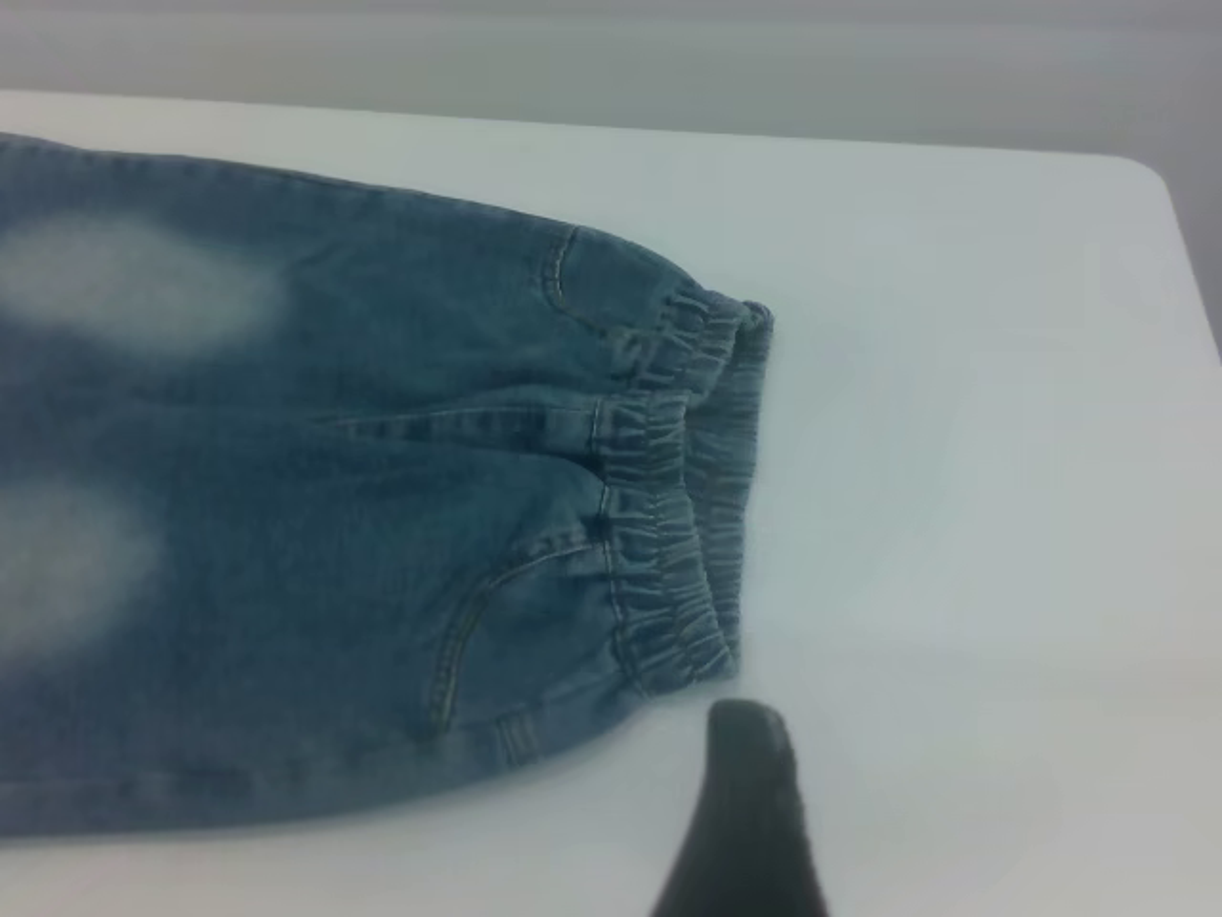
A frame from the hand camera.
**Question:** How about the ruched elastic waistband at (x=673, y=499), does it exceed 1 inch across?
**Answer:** Yes

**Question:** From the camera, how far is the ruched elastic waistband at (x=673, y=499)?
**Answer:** About 20.4 inches

